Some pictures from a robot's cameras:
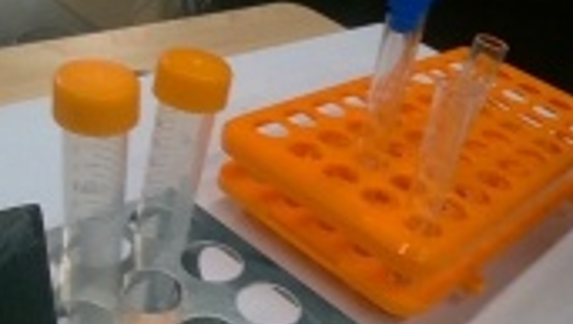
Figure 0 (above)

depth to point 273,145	33.6 centimetres
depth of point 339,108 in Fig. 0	38.9 centimetres
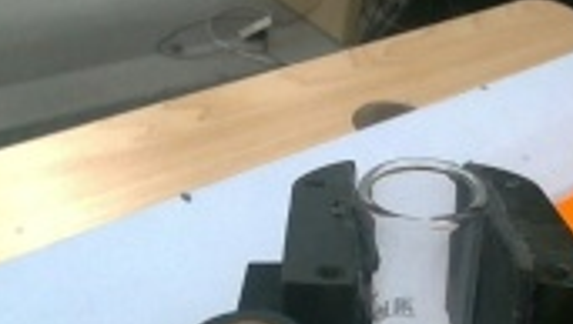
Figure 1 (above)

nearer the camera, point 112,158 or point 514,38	point 112,158
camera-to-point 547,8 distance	58.6 centimetres
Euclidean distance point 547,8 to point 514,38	7.6 centimetres
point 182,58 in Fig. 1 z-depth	186.3 centimetres
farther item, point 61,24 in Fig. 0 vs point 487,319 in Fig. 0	point 61,24 in Fig. 0
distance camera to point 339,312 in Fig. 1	7.7 centimetres
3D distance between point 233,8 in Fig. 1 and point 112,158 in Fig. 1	180.8 centimetres
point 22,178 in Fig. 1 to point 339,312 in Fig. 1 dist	31.5 centimetres
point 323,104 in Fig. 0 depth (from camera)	38.7 centimetres
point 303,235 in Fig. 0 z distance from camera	33.0 centimetres
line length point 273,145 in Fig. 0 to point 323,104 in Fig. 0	6.1 centimetres
